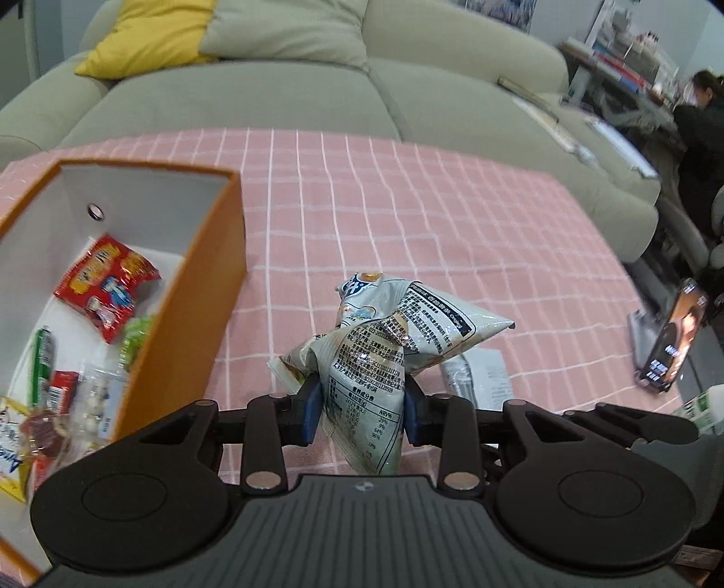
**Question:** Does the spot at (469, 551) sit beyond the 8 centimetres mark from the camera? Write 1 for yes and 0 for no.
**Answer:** 0

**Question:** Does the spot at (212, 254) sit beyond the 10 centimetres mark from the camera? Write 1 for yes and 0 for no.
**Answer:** 1

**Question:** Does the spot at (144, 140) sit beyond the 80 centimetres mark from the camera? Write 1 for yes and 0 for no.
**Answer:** 0

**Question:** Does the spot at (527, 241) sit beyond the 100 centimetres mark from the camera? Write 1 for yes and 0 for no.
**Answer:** 0

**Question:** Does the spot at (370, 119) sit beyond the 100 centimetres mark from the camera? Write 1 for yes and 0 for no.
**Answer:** 0

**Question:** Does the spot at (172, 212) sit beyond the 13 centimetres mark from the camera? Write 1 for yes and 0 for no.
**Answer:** 1

